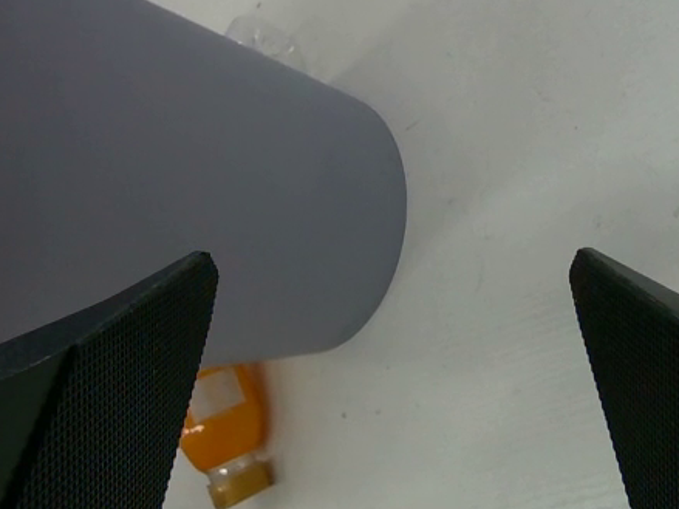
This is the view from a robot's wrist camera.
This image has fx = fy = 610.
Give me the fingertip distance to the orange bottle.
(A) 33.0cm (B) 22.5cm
(A) 33.0cm
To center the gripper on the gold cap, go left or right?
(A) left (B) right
(A) left
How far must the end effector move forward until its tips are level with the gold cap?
2.0cm
